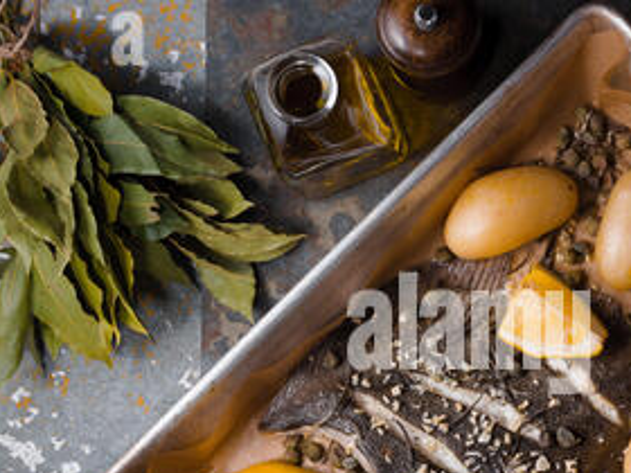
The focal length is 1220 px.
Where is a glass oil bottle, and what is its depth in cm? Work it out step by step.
Location: (325, 115)
Opposite edges: (271, 59), (379, 172)
Size in pixels = sqrt((379 - 271)**2 + (172 - 59)**2) = 156 px
True size ~ 7.7 cm
Distance from the camera = focal length * true size / size in pixels = 1220 * 7.7 / 156 = 60.2 cm
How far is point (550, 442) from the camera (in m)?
0.583
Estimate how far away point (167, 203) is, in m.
0.599
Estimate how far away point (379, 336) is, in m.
0.604
